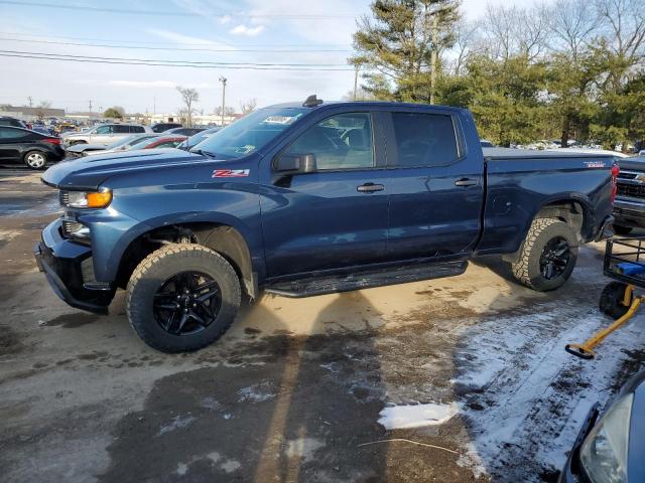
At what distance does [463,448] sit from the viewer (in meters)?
2.68

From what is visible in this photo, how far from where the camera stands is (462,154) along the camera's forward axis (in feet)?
15.1

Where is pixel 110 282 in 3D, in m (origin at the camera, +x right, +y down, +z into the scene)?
(-1.47, 0.28, 3.45)

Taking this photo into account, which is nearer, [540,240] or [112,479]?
[112,479]

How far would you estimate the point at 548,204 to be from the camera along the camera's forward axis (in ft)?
17.0

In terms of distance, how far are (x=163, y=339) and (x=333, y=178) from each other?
1.75 m

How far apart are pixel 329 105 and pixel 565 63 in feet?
71.0

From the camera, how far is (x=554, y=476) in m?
2.49

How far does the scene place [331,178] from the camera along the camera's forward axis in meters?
3.92

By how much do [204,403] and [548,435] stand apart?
203 centimetres

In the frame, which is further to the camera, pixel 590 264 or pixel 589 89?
pixel 589 89

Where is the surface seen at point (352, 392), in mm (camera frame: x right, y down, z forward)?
(192, 982, 3219)

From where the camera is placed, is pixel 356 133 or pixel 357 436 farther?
pixel 356 133

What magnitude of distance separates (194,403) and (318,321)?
5.09ft

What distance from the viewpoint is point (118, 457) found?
8.45 feet

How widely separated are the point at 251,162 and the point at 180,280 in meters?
1.01

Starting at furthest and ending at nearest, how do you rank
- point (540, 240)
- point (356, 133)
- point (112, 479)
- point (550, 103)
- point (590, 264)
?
point (550, 103) > point (590, 264) > point (540, 240) > point (356, 133) > point (112, 479)

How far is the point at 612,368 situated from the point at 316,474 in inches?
94.5

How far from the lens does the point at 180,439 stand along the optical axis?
2.73m

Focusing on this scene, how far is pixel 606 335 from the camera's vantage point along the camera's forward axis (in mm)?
3873

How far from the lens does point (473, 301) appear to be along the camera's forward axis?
198 inches

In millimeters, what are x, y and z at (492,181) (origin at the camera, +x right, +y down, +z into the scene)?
(1602, -566, 4691)

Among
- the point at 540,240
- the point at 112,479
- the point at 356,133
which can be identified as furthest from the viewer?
the point at 540,240
